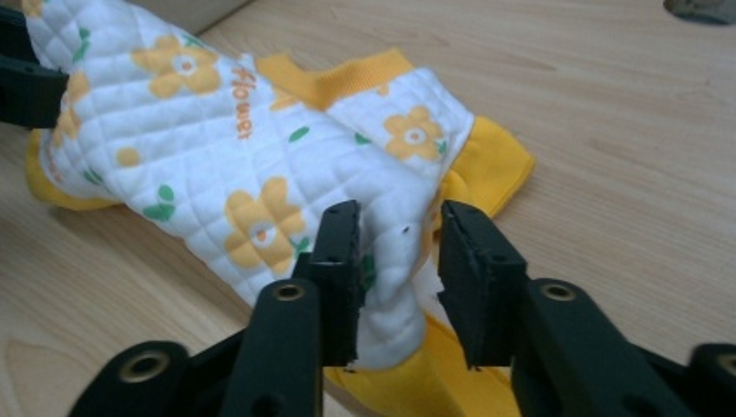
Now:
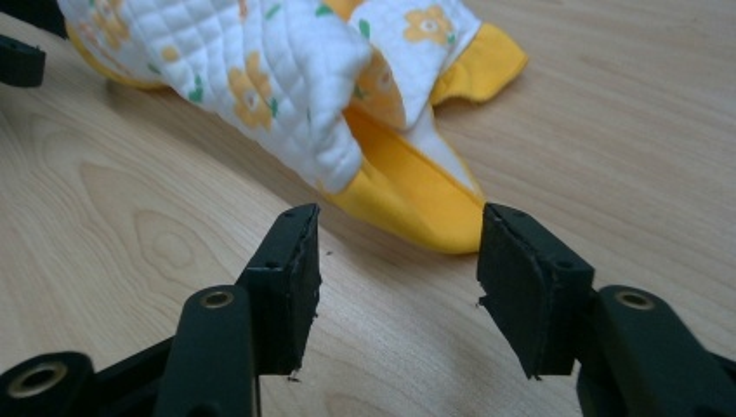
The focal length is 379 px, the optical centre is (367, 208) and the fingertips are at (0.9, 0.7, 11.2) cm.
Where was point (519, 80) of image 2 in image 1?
[527, 183]
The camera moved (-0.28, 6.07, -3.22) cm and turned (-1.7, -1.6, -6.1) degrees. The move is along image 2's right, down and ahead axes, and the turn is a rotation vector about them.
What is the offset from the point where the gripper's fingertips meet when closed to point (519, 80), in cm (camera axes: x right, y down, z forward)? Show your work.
Same point in image 1: (527, 183)
Lens distortion: small
Without the rotation = (527, 183) rotated by (1.7, 1.6, 6.1) degrees = (542, 189)
Parallax in y = 189 - 80 = 109 px
Pixels from centre = 189 - 208 = -19 px
Depth = (focal length × move down - pixels from centre × move ahead) / parallax = (379 × 6.07 - (-19) × (-3.22)) / 109 = (2300.53 - 61.18) / 109 = 2239.35 / 109 = 20.5 cm
Right of the camera = (x - centre x) × depth / focal length = (519 - 367) × 20.5 / 379 = 8.2 cm
Down from the camera = (y - centre y) × depth / focal length = (80 - 208) × 20.5 / 379 = -6.9 cm
From the fingertips = (right, down, depth) - fingertips = (8.2, -6.9, 20.5) - (0.9, 0.7, 11.2) = (7.3, -7.6, 9.3) cm
Would closing now pinch that exact spot? no
